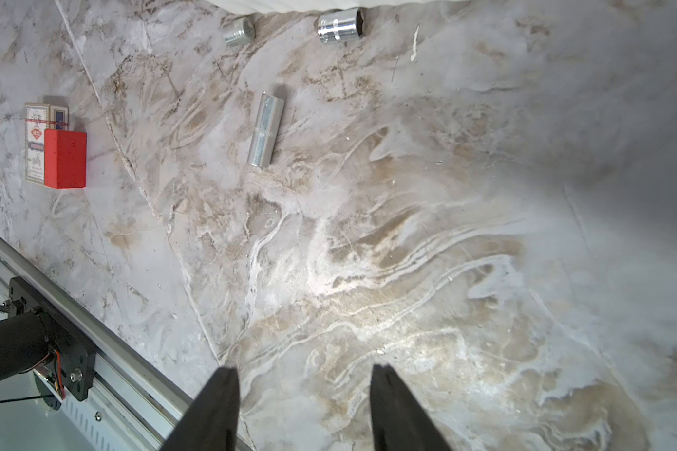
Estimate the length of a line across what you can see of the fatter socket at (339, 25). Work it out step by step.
Actual size ~ 2.9 cm
Opposite edges: (316, 30), (362, 22)
Size in pixels = sqrt((362 - 316)**2 + (30 - 22)**2) = 47 px
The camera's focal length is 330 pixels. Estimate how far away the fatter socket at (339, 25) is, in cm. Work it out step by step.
Depth = focal length * actual size / size in pixels = 330 * 2.9 / 47 = 20.4 cm
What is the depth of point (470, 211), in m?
0.185
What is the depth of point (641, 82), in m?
0.148
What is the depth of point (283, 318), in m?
0.251
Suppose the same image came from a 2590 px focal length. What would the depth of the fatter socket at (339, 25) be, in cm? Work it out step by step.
Depth = focal length * actual size / size in pixels = 2590 * 2.9 / 47 = 159.8 cm
